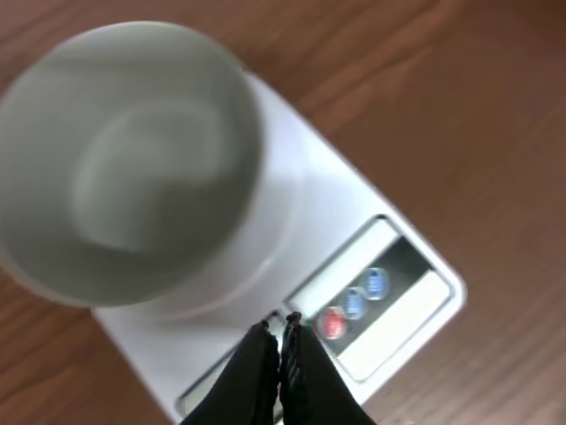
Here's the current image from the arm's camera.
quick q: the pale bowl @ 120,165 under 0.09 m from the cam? No
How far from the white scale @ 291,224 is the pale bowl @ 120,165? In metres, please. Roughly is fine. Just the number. 0.09
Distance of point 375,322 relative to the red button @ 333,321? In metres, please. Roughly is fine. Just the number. 0.02
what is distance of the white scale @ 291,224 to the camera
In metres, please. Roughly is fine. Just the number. 0.20
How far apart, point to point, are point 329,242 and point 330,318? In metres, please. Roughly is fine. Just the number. 0.04
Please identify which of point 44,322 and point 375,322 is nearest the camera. point 375,322
